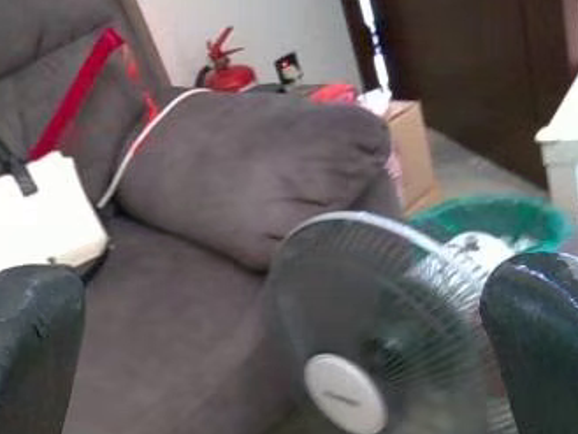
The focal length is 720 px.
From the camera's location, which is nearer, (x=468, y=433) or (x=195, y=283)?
(x=468, y=433)

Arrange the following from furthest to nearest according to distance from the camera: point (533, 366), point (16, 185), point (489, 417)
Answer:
point (16, 185) → point (489, 417) → point (533, 366)

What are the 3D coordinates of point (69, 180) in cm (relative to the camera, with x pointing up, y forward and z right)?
(5.8, 110.5, -34.7)

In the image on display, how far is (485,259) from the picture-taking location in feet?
2.74

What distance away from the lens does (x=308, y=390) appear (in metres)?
0.80

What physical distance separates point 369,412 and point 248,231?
295 mm

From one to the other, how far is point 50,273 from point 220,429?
0.85 m

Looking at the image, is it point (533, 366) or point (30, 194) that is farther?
point (30, 194)

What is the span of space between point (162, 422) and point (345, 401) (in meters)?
0.24

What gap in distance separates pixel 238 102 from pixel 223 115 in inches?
1.49

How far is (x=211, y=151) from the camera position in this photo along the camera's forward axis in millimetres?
1050

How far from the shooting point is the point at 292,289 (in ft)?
2.60

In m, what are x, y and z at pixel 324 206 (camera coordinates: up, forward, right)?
(0.013, 0.920, 0.043)

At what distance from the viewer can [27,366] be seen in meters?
0.07

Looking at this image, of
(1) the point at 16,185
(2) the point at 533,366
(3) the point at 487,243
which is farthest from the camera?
(1) the point at 16,185

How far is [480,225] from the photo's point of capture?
1228mm

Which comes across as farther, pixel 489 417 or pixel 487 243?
pixel 487 243

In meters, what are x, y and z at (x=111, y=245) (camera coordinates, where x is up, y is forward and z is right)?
(-0.045, 1.122, -0.285)

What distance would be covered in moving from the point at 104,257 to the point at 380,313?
51.2 centimetres

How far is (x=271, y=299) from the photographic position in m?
0.82

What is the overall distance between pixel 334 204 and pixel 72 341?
0.84 meters

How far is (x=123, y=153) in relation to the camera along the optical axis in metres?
1.25

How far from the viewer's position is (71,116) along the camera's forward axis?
3.806 ft
